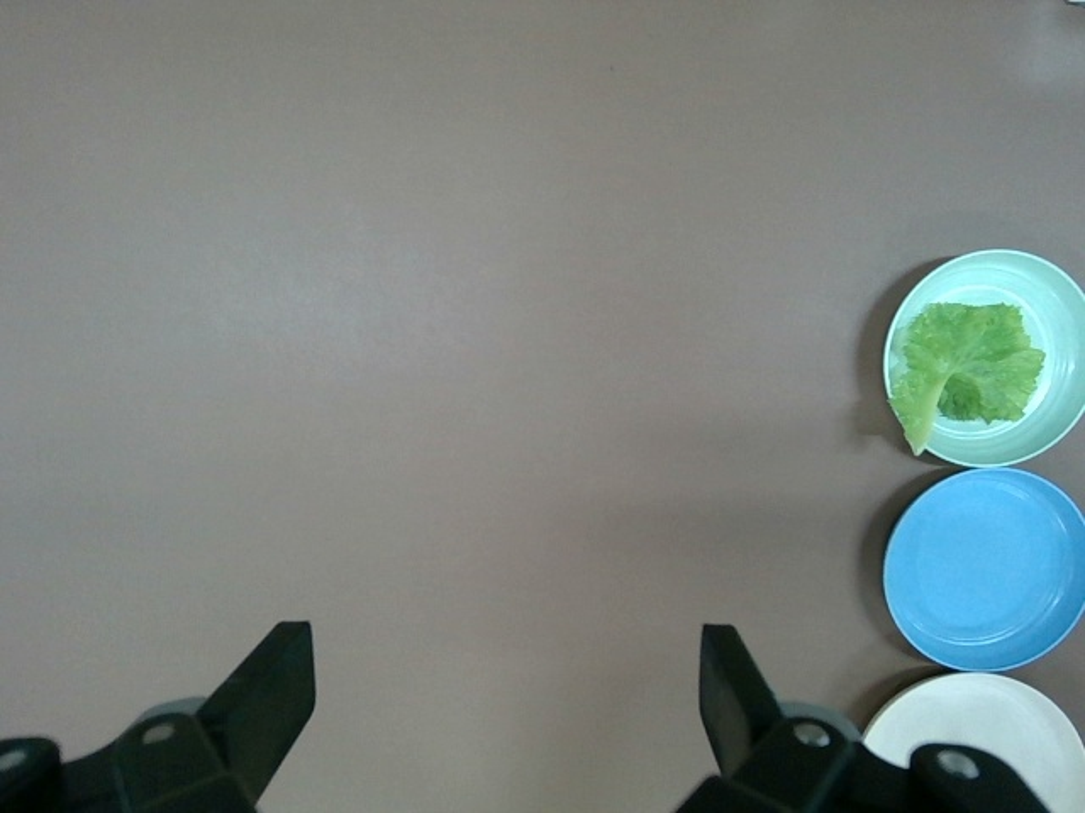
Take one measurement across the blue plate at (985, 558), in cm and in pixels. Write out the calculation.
True size ~ 19.4 cm
Edge pixels: (984, 470), (984, 669)
Size in pixels = 669 - 470 = 199 px
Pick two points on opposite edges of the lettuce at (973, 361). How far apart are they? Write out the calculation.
True size ~ 14.0 cm
Edge pixels: (891, 391), (1030, 341)
Size in pixels = sqrt((1030 - 891)**2 + (391 - 341)**2) = 148 px
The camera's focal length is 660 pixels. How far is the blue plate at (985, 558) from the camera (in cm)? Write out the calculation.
Depth = focal length * true size / size in pixels = 660 * 19.4 / 199 = 64.3 cm
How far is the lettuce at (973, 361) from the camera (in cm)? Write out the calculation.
Depth = focal length * true size / size in pixels = 660 * 14.0 / 148 = 62.4 cm
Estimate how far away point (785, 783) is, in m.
0.092
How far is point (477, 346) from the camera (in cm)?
61.7
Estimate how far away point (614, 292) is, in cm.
61.2
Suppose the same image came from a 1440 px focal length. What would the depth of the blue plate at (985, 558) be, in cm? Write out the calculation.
Depth = focal length * true size / size in pixels = 1440 * 19.4 / 199 = 140.4 cm
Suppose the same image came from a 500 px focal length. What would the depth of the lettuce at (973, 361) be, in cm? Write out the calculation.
Depth = focal length * true size / size in pixels = 500 * 14.0 / 148 = 47.3 cm
